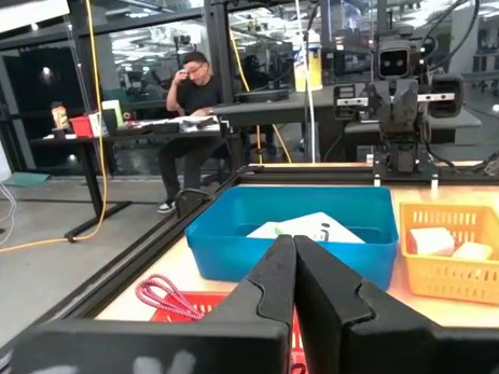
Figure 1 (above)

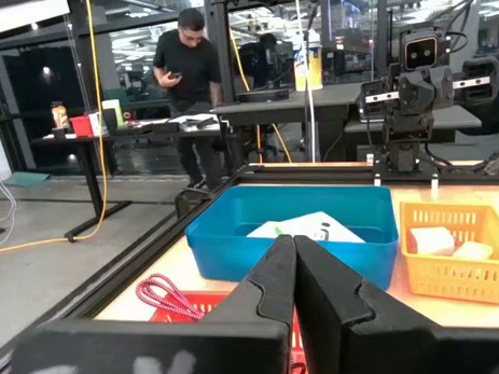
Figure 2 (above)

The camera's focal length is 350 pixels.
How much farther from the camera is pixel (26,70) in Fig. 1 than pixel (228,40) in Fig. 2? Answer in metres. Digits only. 2.57
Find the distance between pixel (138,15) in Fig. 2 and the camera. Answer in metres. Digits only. 3.48
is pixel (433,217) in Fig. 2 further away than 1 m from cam No.
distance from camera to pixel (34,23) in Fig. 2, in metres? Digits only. 3.51
